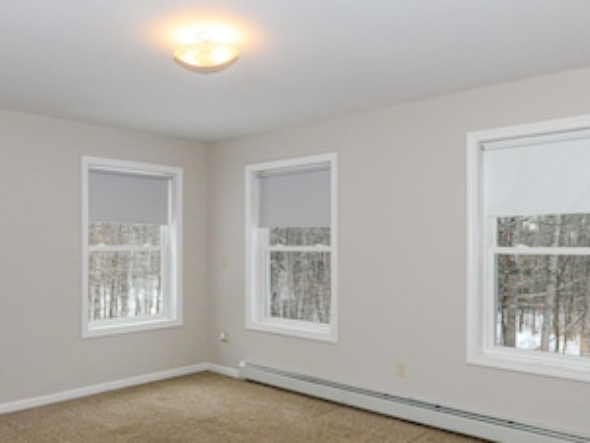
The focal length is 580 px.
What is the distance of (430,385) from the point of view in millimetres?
4242

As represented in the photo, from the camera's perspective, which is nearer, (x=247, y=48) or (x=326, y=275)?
(x=247, y=48)

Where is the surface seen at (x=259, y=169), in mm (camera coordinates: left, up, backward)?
(346, 482, -5520)

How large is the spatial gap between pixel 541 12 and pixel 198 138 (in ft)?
11.7

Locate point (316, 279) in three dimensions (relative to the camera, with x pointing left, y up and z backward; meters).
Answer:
(-0.18, -0.53, -5.24)

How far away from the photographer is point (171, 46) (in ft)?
10.2

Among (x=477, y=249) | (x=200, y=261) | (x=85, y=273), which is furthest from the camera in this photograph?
(x=200, y=261)

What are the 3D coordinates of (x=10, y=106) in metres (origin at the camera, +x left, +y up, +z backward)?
(2.19, 0.87, -4.36)

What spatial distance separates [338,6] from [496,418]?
2.81m

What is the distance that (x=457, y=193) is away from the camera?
13.7ft

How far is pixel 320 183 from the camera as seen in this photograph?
516 centimetres

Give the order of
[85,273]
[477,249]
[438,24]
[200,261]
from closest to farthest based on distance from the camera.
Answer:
[438,24] → [477,249] → [85,273] → [200,261]

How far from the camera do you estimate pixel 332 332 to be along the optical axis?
16.0 feet

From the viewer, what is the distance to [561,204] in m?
3.81

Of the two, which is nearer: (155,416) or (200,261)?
(155,416)

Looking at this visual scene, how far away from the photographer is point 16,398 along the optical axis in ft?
14.3

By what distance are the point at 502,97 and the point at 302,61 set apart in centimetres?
144

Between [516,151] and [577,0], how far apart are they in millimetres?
1432

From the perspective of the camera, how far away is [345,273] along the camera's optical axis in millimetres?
4800

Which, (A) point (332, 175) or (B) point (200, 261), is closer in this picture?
(A) point (332, 175)

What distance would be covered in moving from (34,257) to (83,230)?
0.49 meters

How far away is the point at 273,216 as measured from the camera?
552cm

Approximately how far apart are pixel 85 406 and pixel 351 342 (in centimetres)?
223
